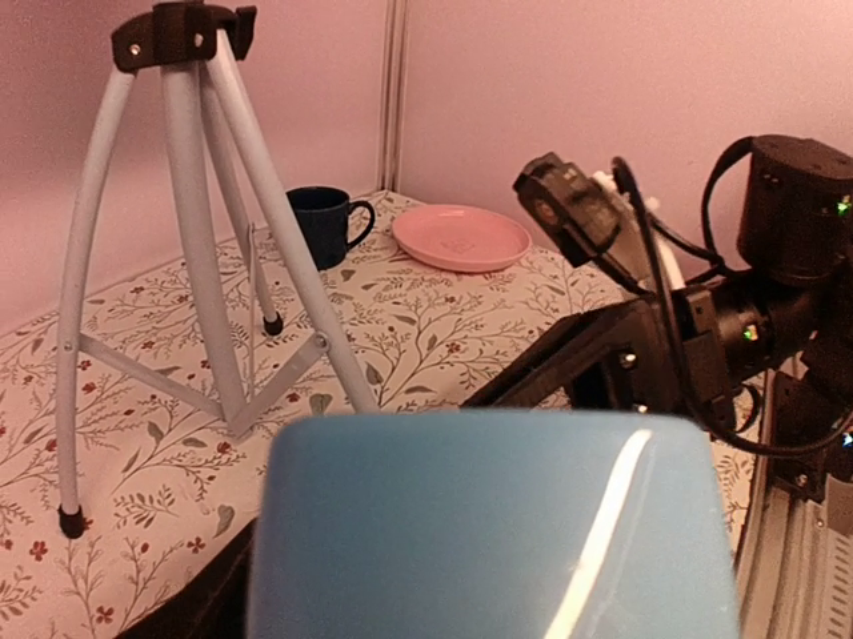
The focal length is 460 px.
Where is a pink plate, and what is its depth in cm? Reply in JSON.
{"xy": [451, 238], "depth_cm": 66.4}
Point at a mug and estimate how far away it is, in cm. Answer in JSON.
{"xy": [321, 216], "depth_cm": 52.0}
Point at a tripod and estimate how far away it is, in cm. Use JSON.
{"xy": [196, 43], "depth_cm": 15.8}
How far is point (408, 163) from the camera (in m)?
0.849
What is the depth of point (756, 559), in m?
0.251
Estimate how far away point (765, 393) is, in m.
0.420
